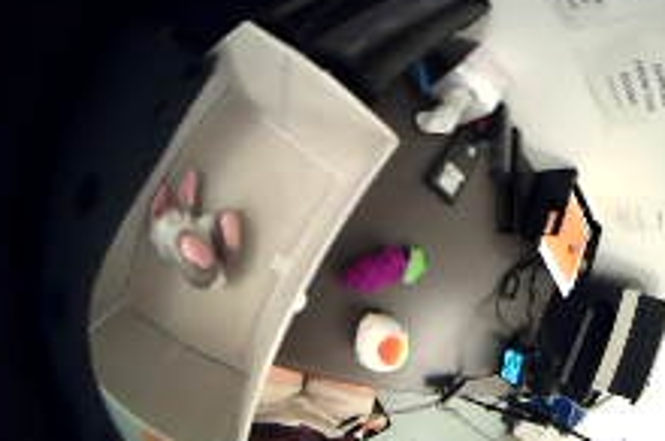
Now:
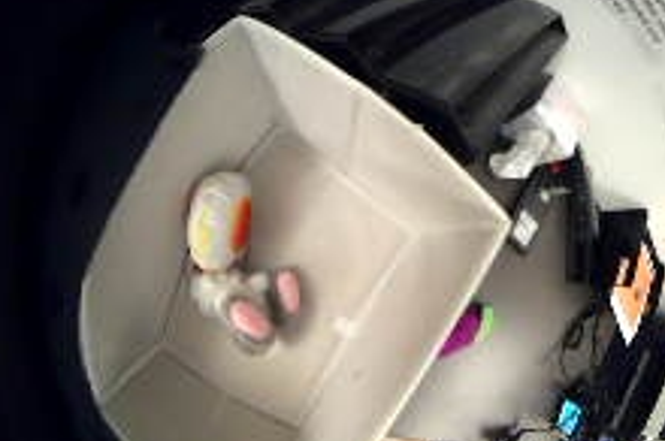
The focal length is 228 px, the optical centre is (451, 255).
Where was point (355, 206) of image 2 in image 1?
[289, 156]
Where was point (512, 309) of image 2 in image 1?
[444, 256]
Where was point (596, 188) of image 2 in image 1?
[526, 148]
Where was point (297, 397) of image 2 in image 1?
[240, 335]
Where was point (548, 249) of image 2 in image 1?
[477, 201]
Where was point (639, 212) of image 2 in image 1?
[569, 170]
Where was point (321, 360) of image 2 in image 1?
[261, 298]
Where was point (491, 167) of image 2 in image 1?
[418, 124]
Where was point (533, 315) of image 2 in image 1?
[466, 263]
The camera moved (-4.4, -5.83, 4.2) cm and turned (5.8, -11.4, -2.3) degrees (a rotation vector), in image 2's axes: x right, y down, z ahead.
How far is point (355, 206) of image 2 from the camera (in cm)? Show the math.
Match in image 1: (289, 156)
Lens distortion: too large to triangulate
Depth by eye ~ 27.8 cm
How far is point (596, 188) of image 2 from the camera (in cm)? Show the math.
Match in image 1: (526, 148)
Lens distortion: too large to triangulate
Depth by eye ~ 55.3 cm
